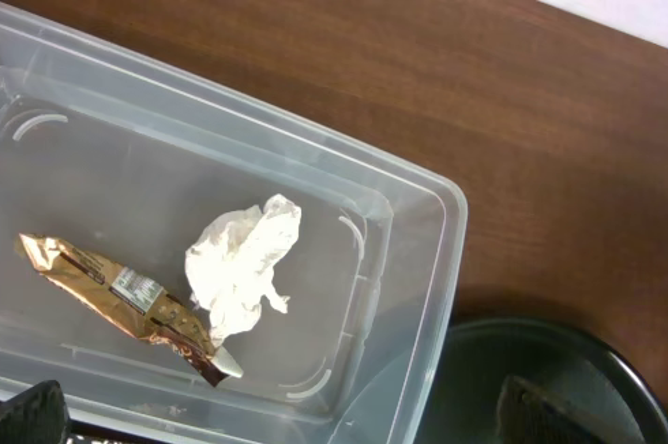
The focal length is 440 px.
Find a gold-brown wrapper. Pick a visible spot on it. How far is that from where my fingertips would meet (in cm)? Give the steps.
Where the fingertips would meet: at (281, 402), depth ≈ 9.5 cm
Gold-brown wrapper: at (116, 292), depth ≈ 29.5 cm
Forward = object depth − fingertip depth = 29.5 − 9.5 = 20.0 cm
Right of the fingertips ≈ -11.2 cm
Down from the fingertips ≈ -0.3 cm
Distance = √(forward² + right² + down²) = √(20.0² + (-11.2)² + (-0.3)²) = 22.9 cm
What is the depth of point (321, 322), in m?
0.352
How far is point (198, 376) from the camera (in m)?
0.326
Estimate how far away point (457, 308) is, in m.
0.382
